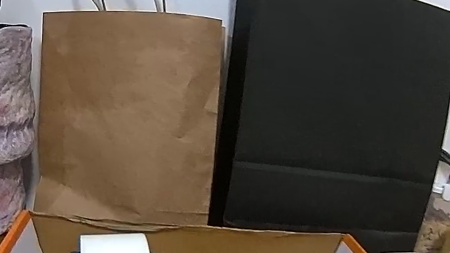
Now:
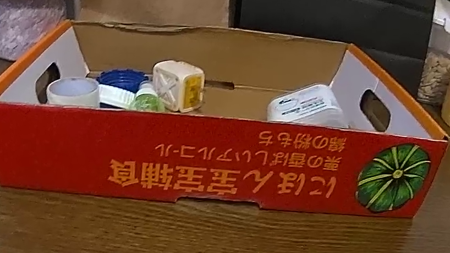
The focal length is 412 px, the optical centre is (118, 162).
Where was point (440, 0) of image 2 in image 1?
[440, 165]
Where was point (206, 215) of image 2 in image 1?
out of view
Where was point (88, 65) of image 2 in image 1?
out of view
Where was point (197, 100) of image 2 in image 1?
out of view
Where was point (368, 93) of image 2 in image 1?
out of view
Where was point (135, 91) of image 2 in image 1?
out of view
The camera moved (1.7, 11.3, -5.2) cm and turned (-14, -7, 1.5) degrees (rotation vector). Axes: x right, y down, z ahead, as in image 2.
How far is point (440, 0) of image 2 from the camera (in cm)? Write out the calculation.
Same point in image 1: (440, 165)
Lens distortion: too large to triangulate
Estimated depth ~ 38.1 cm
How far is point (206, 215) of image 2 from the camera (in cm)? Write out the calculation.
Same point in image 1: out of view, so can't triangulate
Estimated depth ~ 27.3 cm
